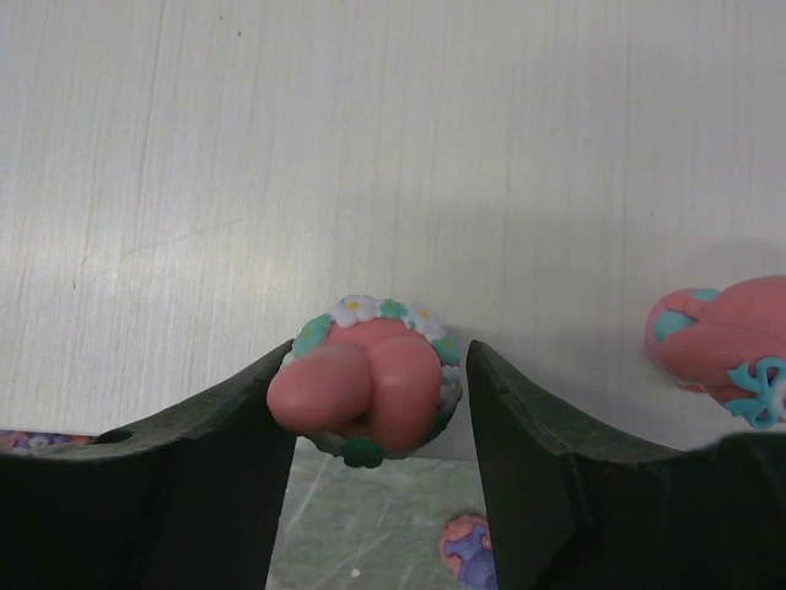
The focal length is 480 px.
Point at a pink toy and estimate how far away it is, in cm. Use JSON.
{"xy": [366, 384], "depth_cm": 10.3}
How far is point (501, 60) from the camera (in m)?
0.17
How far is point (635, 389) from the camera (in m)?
0.16
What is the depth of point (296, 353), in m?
0.12
